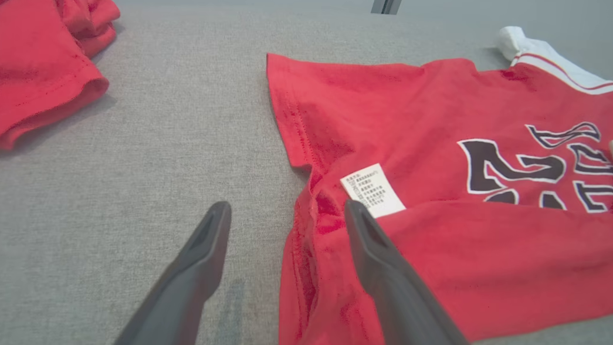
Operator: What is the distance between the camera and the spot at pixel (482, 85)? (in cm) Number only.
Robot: 27.6
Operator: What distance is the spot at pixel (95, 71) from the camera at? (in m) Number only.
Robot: 0.189
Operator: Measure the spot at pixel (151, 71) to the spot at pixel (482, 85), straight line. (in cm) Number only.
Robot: 29.6
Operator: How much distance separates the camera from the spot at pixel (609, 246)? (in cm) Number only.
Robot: 17.8
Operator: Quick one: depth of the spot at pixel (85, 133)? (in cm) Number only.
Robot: 18.8
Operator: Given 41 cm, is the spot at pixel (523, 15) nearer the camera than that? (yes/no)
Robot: No.
